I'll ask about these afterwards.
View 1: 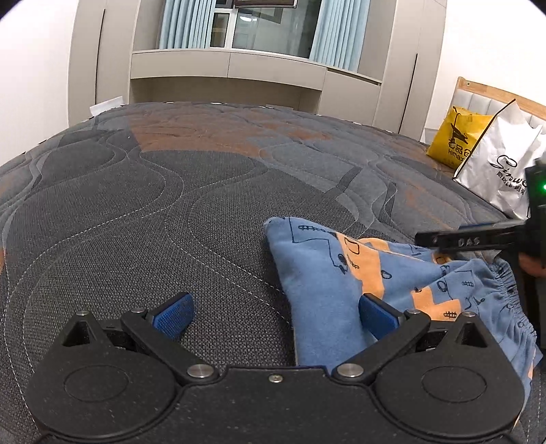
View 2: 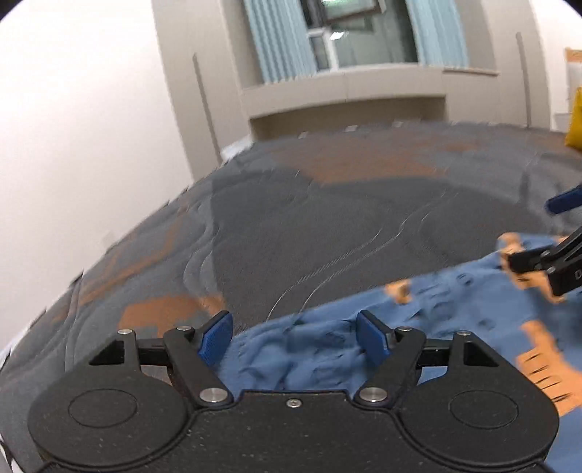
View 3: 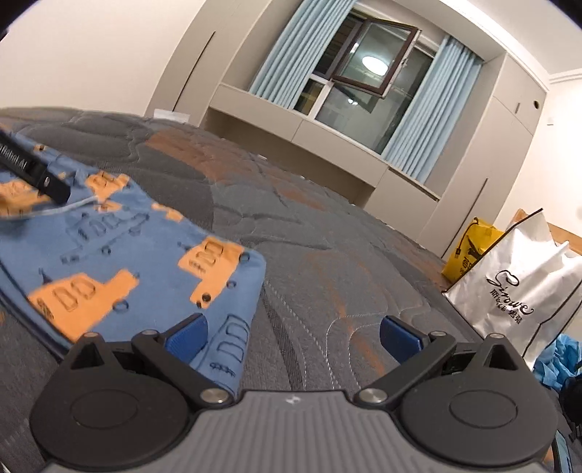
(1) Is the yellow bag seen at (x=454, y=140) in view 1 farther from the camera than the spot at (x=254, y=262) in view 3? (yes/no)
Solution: Yes
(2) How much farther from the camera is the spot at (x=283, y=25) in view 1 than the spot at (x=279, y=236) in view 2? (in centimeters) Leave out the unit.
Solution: 151.2
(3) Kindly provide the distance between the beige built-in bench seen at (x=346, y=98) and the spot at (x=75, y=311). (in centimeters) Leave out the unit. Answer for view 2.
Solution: 177.2
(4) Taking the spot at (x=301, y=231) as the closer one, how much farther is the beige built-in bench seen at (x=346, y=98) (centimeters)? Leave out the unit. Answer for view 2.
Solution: 120.0
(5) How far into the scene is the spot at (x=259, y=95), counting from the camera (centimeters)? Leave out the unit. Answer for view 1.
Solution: 177.5
